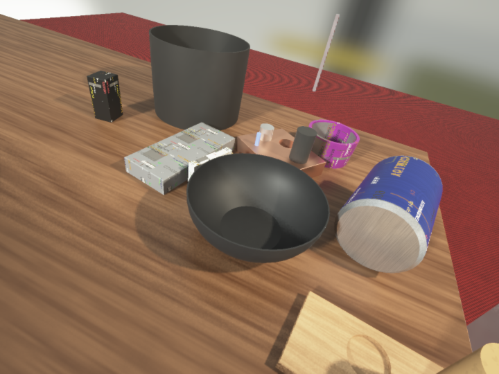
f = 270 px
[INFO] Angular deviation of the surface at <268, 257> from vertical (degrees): 10°
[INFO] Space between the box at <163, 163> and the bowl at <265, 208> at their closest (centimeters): 3.8 centimetres
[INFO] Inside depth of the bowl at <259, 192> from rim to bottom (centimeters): 4.5 centimetres
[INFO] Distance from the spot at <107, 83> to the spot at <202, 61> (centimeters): 12.5 centimetres
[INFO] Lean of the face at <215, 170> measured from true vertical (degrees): 16°
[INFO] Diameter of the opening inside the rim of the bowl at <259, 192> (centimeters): 12.2 centimetres
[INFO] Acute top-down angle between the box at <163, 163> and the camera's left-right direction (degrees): 57°
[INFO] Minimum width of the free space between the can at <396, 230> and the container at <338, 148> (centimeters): 5.4 centimetres
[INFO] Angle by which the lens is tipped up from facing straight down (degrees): 52°
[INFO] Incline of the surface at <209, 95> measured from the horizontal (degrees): 89°
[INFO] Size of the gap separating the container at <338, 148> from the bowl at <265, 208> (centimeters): 10.1 centimetres
